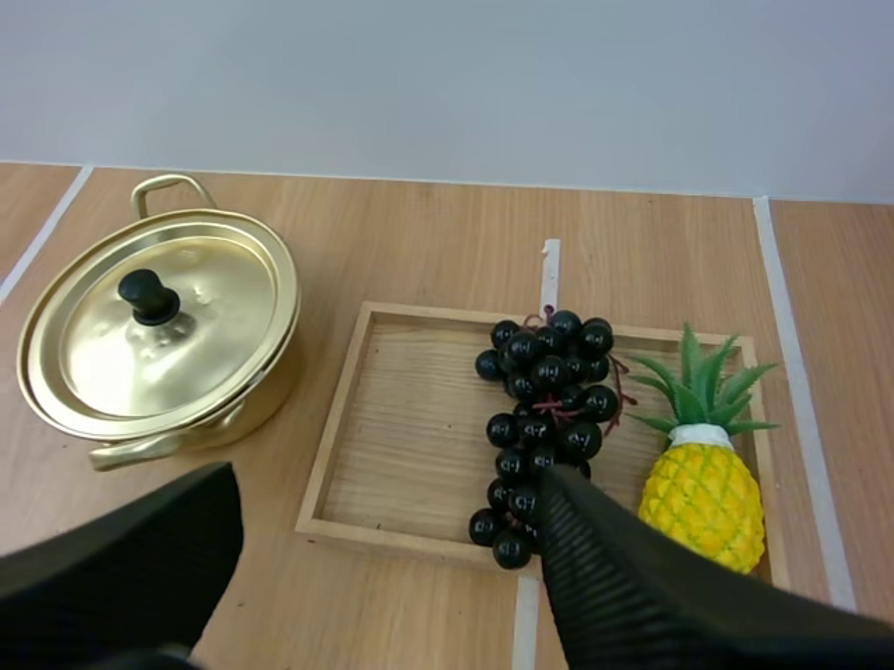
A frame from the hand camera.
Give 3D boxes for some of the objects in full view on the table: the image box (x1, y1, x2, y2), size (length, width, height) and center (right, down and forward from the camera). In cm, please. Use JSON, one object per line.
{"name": "gold metal pot", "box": [18, 174, 300, 470], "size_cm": [16.8, 16.5, 10.1], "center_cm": [-17.3, -0.1, 35.3]}

